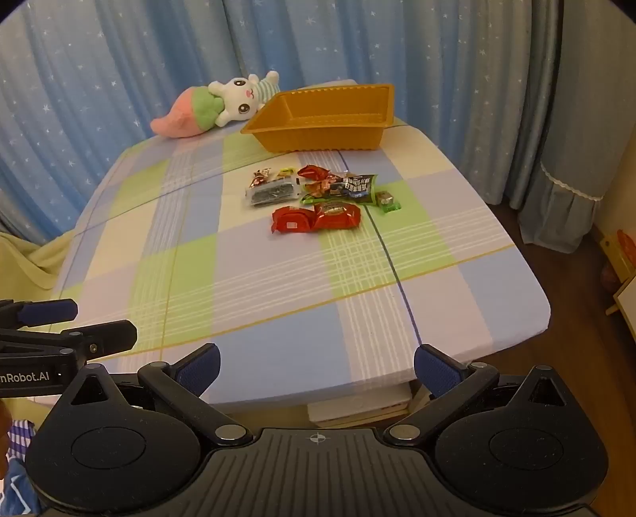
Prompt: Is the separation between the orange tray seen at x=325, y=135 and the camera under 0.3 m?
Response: no

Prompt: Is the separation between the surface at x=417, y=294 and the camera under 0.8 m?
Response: yes

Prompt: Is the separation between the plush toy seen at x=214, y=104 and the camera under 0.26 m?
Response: no

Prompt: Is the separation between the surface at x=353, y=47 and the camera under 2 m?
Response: yes

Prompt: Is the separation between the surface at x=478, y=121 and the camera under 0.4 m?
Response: no

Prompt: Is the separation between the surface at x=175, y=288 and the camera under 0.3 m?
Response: no

